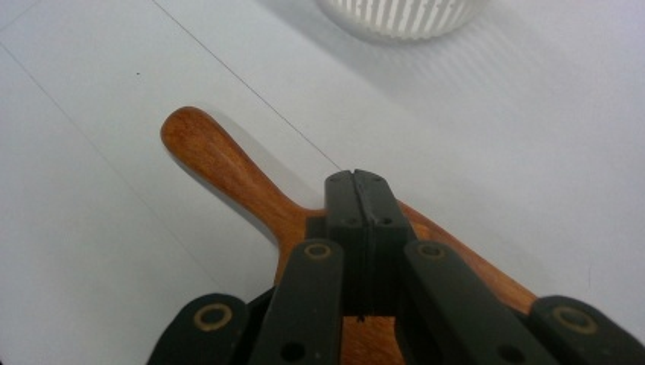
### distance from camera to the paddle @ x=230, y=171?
169 millimeters

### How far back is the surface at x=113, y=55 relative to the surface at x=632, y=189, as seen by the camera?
39 millimeters

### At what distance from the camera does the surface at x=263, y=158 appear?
194 millimeters

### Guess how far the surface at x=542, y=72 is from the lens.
194 millimeters

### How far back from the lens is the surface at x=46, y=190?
198 millimeters

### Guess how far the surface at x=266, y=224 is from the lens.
159 millimeters

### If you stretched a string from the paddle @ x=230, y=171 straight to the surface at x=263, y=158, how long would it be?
29 millimeters

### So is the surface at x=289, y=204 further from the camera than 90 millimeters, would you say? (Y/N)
Y

